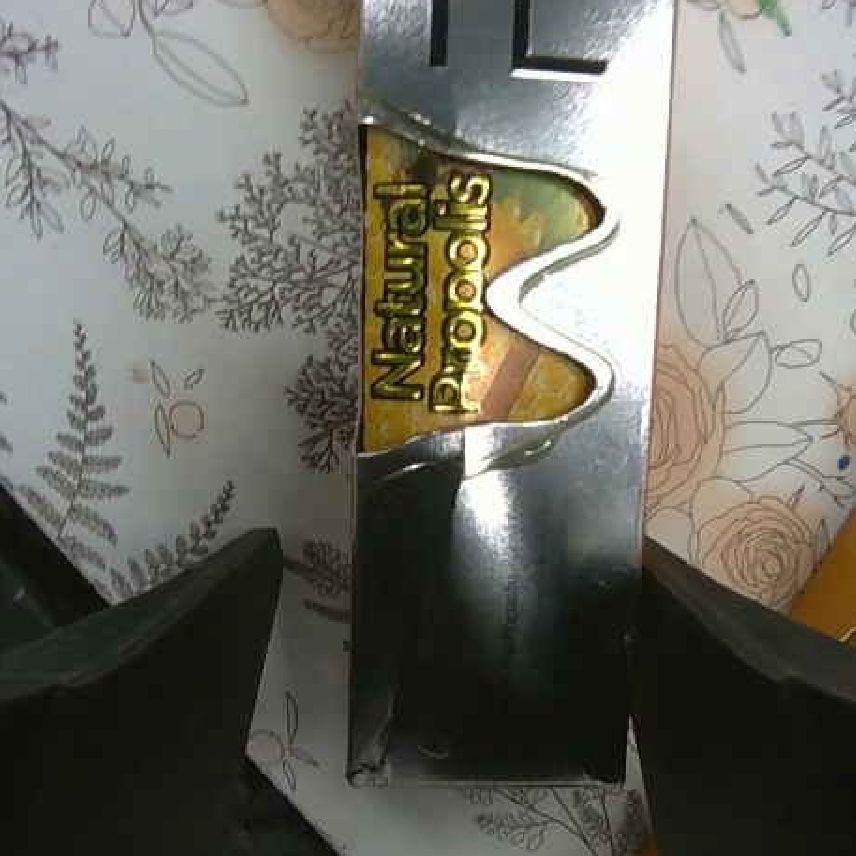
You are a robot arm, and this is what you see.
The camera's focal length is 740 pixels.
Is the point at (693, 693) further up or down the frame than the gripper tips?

down

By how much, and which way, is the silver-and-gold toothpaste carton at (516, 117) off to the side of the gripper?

right: 1.1 centimetres

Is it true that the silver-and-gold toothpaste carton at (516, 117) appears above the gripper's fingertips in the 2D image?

yes

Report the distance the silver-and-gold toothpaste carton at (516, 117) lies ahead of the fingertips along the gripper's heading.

2.3 centimetres

